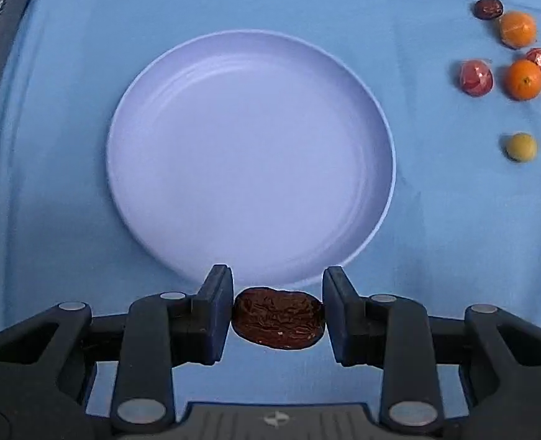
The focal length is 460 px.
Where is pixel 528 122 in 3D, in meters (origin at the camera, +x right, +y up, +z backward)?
(0.237, 0.083, -0.369)

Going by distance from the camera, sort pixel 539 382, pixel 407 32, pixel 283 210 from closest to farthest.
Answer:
pixel 539 382
pixel 283 210
pixel 407 32

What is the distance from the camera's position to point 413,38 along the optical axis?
0.384 meters

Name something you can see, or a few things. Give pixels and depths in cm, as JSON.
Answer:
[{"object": "empty lilac plate", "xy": [251, 154], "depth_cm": 32.6}, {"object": "dark wrinkled date", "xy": [279, 326], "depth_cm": 14.7}]

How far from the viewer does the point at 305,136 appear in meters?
0.333

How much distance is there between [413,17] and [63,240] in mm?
358

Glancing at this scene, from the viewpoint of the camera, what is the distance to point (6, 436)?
52 millimetres

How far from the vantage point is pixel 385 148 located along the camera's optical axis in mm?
320

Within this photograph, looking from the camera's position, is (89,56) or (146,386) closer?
(146,386)

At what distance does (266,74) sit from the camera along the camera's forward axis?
13.42 inches

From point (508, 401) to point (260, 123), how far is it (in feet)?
0.955

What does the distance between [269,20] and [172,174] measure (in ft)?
0.543

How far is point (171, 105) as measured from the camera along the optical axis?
32.4cm

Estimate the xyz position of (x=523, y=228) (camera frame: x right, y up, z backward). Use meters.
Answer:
(0.205, -0.012, -0.336)

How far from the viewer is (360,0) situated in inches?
15.34

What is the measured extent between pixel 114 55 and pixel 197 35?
0.071m

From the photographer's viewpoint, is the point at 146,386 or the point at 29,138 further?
the point at 29,138

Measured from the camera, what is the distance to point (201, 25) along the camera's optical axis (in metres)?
0.361
